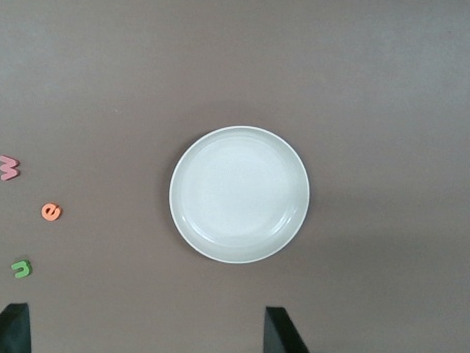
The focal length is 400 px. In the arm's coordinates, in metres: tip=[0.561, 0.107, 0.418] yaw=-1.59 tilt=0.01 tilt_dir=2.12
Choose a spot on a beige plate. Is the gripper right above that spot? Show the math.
Beige plate: at (238, 192)
Where the gripper would land: (170, 175)
Gap right in the picture ≈ 0.100 m
Gap up in the picture ≈ -0.025 m
Picture right, in the arm's axes = (cos(yaw), sin(yaw)) = (cos(-1.59), sin(-1.59)) = (-0.019, -1.000)
Picture up, in the arm's axes = (-sin(yaw), cos(yaw)) = (1.000, -0.019)
Move = gap right × picture right + gap up × picture up = 0.100 × (-0.019, -1.000) + (-0.025) × (1.000, -0.019) = (-0.027, -0.100) m
Target = tip + move = (0.561, 0.107) + (-0.027, -0.100) = (0.534, 0.007) m
Distance to move = √((-0.027)² + (-0.100)²) = 0.104 m
Lined up (within 0.02 m)? 0.104 ≥ 0.02, so no
